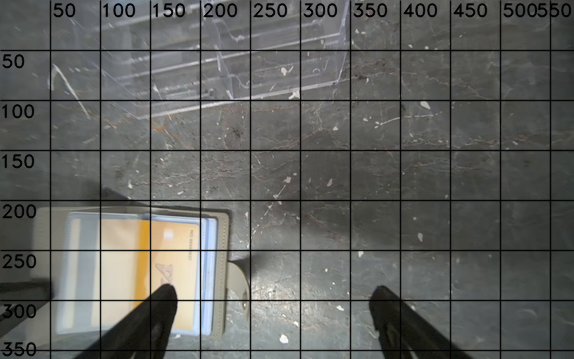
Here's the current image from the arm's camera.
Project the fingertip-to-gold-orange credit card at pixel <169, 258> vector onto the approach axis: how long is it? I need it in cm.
7.1
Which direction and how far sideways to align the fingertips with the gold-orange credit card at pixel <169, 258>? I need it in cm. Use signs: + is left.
+9.9
